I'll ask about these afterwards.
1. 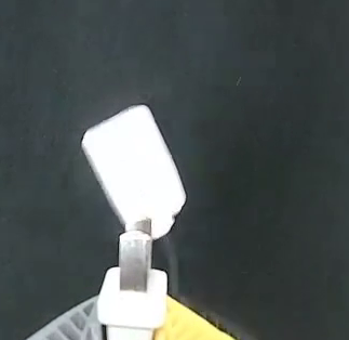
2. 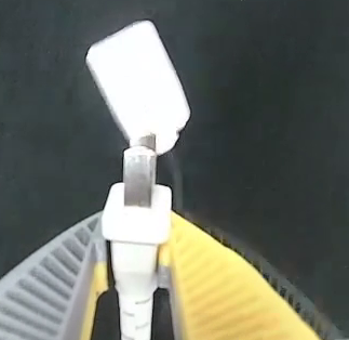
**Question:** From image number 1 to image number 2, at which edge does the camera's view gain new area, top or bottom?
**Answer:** bottom

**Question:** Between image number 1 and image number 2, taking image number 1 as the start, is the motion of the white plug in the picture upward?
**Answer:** yes

